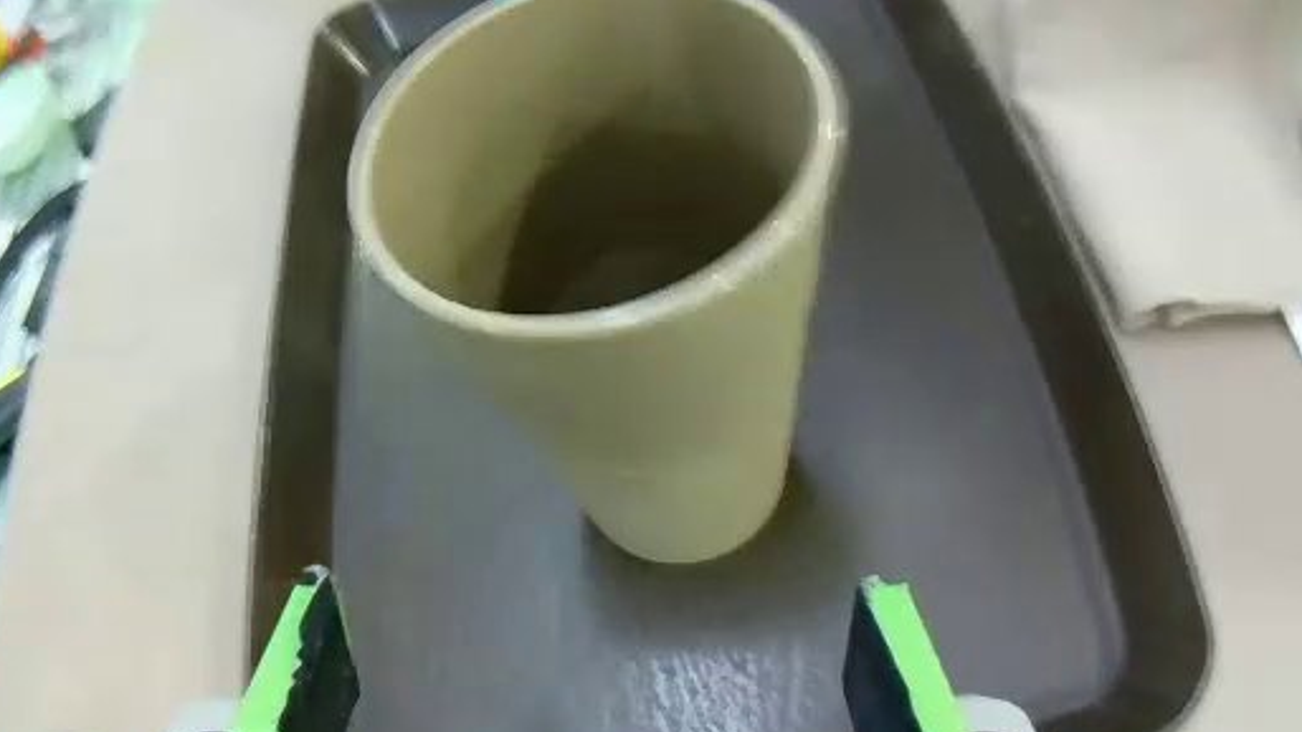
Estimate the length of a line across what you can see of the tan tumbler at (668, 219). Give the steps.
Physical span ≈ 8.3 cm
Endpoints: (481, 384), (834, 75)
Span in pixels = √((834 - 481)² + (384 - 75)²) = 469 px
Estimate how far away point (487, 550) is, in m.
0.294
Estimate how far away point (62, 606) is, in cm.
32.3
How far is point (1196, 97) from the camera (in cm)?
32.1
